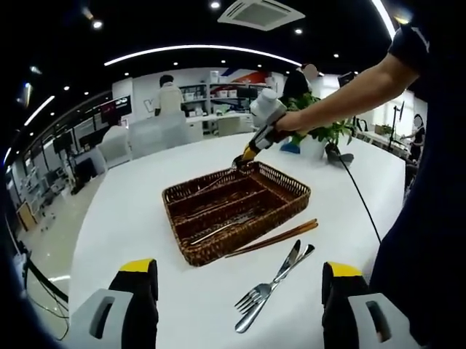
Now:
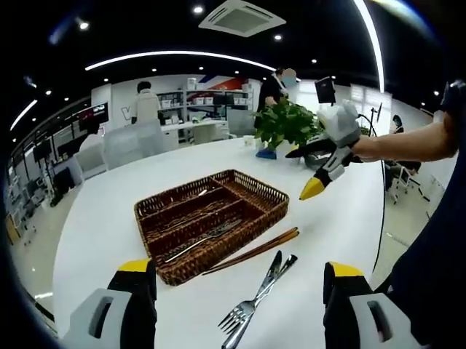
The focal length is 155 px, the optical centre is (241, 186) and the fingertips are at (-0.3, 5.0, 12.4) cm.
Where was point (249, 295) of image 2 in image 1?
[266, 278]
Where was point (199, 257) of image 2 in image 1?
[224, 240]
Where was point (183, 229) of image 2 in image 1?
[209, 214]
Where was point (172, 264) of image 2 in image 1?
[198, 246]
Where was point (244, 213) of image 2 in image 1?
[267, 202]
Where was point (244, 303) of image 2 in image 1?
[261, 286]
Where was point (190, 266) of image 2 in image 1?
[214, 248]
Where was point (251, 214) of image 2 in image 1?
[274, 203]
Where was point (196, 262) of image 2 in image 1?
[220, 245]
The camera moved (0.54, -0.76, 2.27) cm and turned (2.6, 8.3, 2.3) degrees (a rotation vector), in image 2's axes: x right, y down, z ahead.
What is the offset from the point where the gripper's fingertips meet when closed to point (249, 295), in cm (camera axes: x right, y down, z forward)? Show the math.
Same point in image 1: (266, 278)
Lens distortion: too large to triangulate
Estimated depth ≈ 21.1 cm
Right of the camera ≈ 1.3 cm
Down from the camera ≈ 18.0 cm
From the fingertips = (right, down, depth) - fingertips = (1.3, 18.0, 21.1) - (-0.3, 5.0, 12.4) = (1.6, 13.0, 8.7) cm
Between the fingers? no
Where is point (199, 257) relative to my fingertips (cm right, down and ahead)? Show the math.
Same point in image 1: (224, 240)
Lens distortion: small
With the camera's turn undone = (224, 240) rotated by (-2.6, -8.3, -2.3) degrees = (203, 251)
Disparity in y = 251 - 257 = -6 px, too small to triangulate
Estimated depth ≈ 23.2 cm
Right of the camera ≈ -6.8 cm
Down from the camera ≈ 11.7 cm
From the fingertips = (right, down, depth) - fingertips = (-6.8, 11.7, 23.2) - (-0.3, 5.0, 12.4) = (-6.5, 6.7, 10.8) cm
Between the fingers? no
